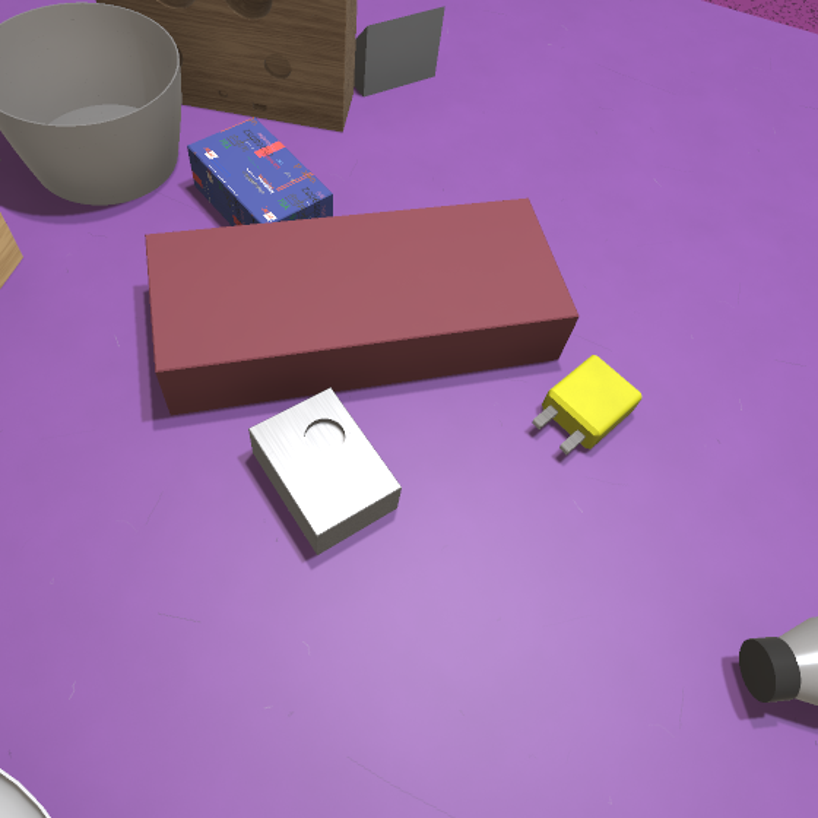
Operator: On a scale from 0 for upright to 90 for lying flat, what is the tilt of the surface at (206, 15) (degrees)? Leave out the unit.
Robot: 0
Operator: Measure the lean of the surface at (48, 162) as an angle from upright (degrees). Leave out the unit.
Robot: 10
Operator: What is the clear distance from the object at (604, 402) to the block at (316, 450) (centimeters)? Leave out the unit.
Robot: 9.7
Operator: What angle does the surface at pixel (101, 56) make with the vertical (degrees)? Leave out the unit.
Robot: 10
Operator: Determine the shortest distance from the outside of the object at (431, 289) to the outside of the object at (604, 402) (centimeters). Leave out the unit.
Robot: 1.6
